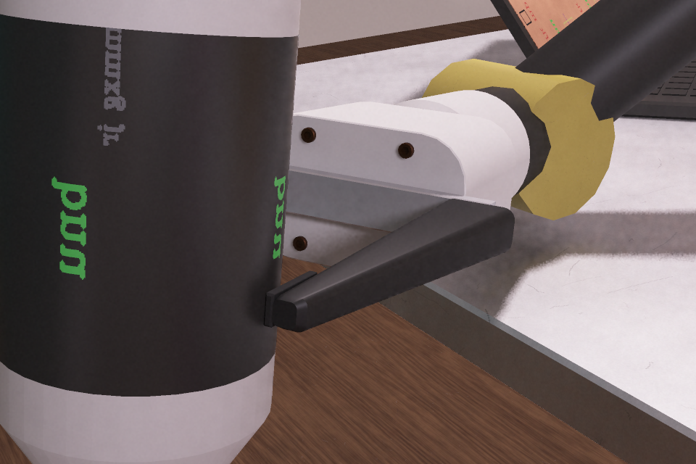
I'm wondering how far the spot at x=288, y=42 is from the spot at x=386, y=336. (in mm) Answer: Around 1743 millimeters, point to point.
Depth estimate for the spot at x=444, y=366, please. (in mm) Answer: It's 1783 millimeters away.
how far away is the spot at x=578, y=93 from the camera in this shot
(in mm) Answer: 449 millimeters.
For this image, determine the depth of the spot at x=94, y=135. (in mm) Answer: Estimated at 170 millimeters.
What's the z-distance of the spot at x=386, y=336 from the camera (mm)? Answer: Roughly 1910 millimeters.
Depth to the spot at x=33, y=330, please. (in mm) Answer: Its depth is about 183 millimeters.
